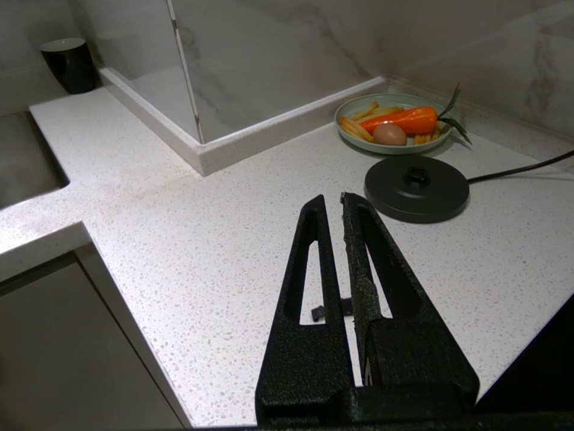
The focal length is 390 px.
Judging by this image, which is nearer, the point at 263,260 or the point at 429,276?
the point at 429,276

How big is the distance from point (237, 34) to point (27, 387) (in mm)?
637

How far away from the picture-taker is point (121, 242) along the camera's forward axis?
50.6cm

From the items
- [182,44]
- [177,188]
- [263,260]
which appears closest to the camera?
[263,260]

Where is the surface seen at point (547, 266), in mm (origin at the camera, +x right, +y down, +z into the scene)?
(295, 57, 417)

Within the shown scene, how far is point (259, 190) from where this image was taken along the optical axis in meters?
0.567

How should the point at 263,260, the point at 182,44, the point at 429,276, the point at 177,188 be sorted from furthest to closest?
1. the point at 177,188
2. the point at 182,44
3. the point at 263,260
4. the point at 429,276

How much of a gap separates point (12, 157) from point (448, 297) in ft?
3.157

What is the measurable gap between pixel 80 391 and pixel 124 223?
38.2 centimetres

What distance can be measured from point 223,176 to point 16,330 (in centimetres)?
37.5

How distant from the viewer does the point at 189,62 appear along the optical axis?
1.701ft

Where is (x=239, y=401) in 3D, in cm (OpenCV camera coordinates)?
(-4.1, 16.2, 33.6)

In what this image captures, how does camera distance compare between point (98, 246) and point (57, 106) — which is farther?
point (57, 106)

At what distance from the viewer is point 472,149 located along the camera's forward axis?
0.606m

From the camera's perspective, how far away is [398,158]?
22.65 inches

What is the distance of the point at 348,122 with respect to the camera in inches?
26.19

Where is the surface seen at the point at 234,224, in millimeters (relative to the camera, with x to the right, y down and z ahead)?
(-69, 12, 515)

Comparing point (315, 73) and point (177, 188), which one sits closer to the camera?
point (177, 188)

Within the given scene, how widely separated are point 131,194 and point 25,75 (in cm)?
58.1

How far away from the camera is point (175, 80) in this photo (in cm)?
55.9

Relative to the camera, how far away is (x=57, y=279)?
58.1 centimetres

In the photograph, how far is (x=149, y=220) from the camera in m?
0.536

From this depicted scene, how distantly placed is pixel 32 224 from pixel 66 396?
0.340 metres
